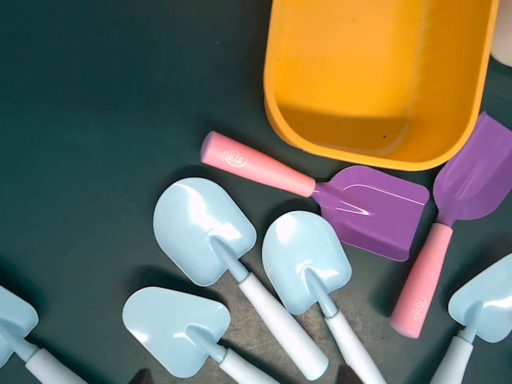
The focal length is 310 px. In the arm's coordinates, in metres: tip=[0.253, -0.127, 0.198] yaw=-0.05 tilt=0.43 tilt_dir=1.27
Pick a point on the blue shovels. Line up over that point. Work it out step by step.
Blue shovels: pixel (203, 227)
Going straight down, the gripper lands at: (222, 236)
Offset right in the picture ≈ -0.016 m
Offset up in the picture ≈ 0.009 m
Picture right, in the arm's axes = (cos(yaw), sin(yaw)) = (cos(-0.05), sin(-0.05)) = (0.999, -0.050)
Picture up, in the arm's axes = (-sin(yaw), cos(yaw)) = (0.050, 0.999)
Move = offset right · picture right + offset up · picture up = -0.016 · (0.999, -0.050) + 0.009 · (0.050, 0.999) = (-0.016, 0.010) m
Target = tip + move = (0.253, -0.127) + (-0.016, 0.010) = (0.237, -0.117) m
Distance to move = √((-0.016)² + 0.010²) = 0.019 m
Lined up before moving (within 0.02 m)? 0.019 < 0.02, so yes
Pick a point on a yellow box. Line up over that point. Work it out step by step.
Yellow box: pixel (381, 161)
Going straight down, the gripper lands at: (222, 236)
Offset right in the picture ≈ 0.114 m
Offset up in the picture ≈ 0.061 m
Picture right, in the arm's axes = (cos(yaw), sin(yaw)) = (cos(-0.05), sin(-0.05)) = (0.999, -0.050)
Picture up, in the arm's axes = (-sin(yaw), cos(yaw)) = (0.050, 0.999)
Move = offset right · picture right + offset up · picture up = 0.114 · (0.999, -0.050) + 0.061 · (0.050, 0.999) = (0.117, 0.055) m
Target = tip + move = (0.253, -0.127) + (0.117, 0.055) = (0.370, -0.072) m
Distance to move = √(0.117² + 0.055²) = 0.129 m
Lined up before moving (within 0.02 m)? 0.129 ≥ 0.02, so no
